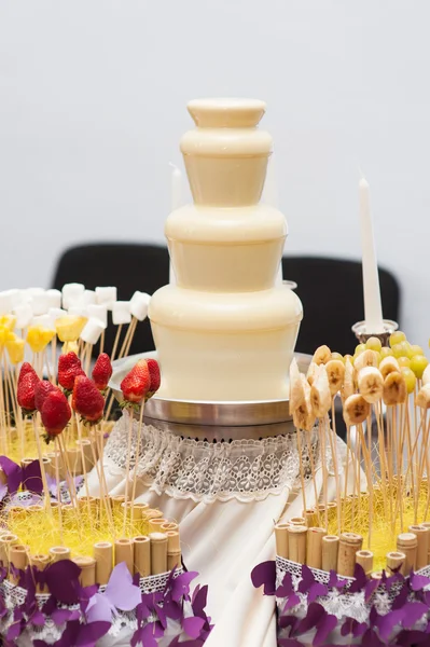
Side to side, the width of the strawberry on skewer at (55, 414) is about 3 centimeters.
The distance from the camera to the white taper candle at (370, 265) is 220 centimeters.
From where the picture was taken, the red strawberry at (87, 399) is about 183 centimeters away.
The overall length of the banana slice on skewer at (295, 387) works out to 7 centimeters.
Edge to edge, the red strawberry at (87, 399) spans 4 centimeters.
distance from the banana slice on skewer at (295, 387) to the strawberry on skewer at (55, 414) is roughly 29 centimeters
